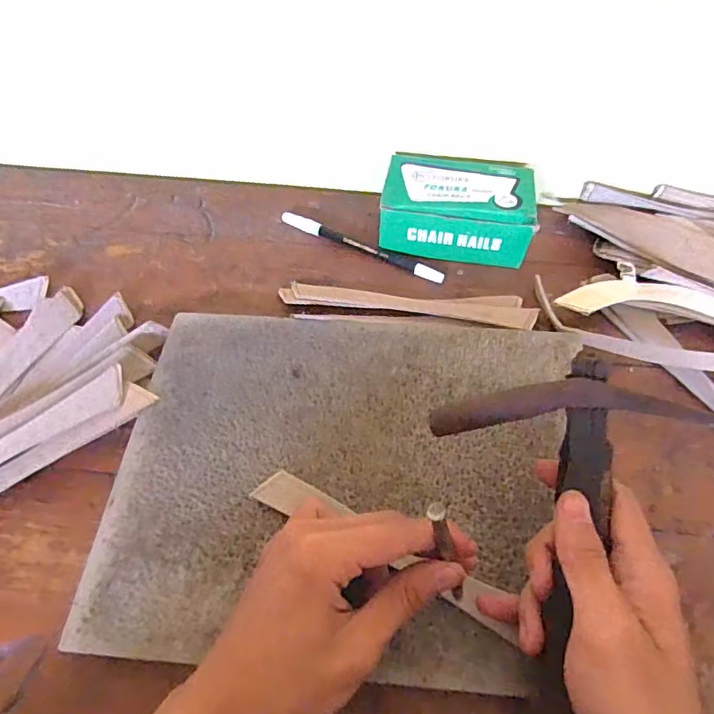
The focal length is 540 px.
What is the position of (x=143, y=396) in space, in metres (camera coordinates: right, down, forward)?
(-0.138, 0.024, 0.364)

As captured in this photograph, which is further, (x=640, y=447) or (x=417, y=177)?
(x=417, y=177)

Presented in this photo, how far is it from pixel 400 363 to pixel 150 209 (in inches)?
10.80

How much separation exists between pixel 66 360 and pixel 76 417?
2.32 inches

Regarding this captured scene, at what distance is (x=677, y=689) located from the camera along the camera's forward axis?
21.4 centimetres

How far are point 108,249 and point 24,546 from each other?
0.232 m

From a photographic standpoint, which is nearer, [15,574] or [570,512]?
[570,512]

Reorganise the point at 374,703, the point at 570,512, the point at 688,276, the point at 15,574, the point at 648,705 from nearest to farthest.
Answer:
the point at 648,705 < the point at 570,512 < the point at 374,703 < the point at 15,574 < the point at 688,276

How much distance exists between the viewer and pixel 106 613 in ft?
1.002

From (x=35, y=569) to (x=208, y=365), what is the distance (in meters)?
0.150

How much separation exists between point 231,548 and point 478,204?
0.290 meters

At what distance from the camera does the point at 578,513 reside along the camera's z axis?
25.1cm

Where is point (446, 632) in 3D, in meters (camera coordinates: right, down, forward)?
(0.047, 0.143, 0.293)

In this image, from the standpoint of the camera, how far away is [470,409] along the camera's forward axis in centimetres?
29.2

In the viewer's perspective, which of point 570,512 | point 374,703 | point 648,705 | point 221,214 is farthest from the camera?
point 221,214

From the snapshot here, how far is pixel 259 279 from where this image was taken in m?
0.436

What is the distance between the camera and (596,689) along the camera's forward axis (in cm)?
21.8

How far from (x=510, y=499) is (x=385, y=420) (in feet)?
0.297

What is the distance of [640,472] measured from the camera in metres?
0.349

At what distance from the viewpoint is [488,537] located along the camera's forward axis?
318 mm

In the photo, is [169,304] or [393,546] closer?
[393,546]

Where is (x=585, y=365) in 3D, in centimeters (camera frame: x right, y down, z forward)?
(11.5, 0.4, 26.6)

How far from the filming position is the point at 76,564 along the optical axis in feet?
1.085
